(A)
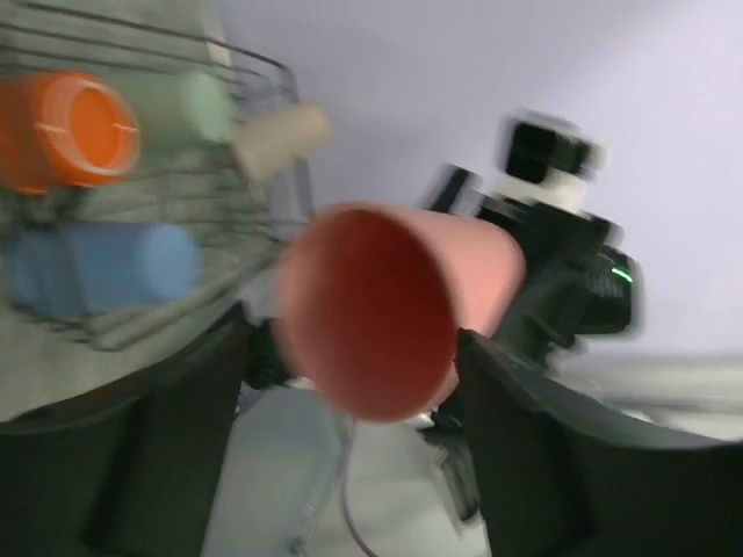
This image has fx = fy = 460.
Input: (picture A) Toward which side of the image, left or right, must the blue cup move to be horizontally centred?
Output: Right.
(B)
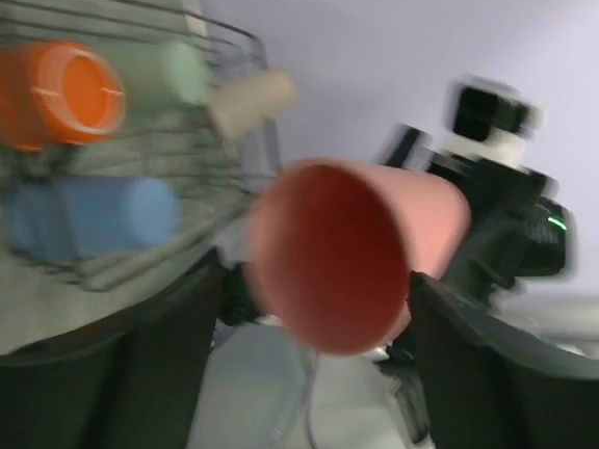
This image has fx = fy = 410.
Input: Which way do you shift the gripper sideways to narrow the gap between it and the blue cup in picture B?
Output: Left.
